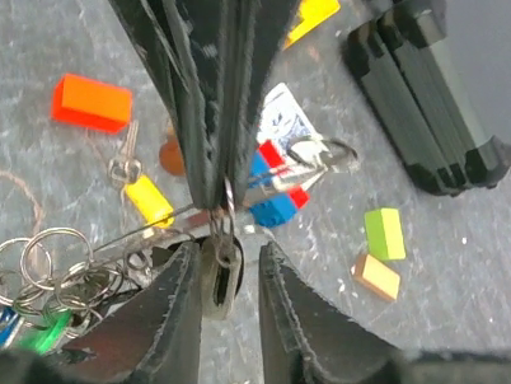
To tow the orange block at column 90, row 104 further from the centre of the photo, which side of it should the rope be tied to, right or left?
left
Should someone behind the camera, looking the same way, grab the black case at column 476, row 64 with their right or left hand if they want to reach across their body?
left
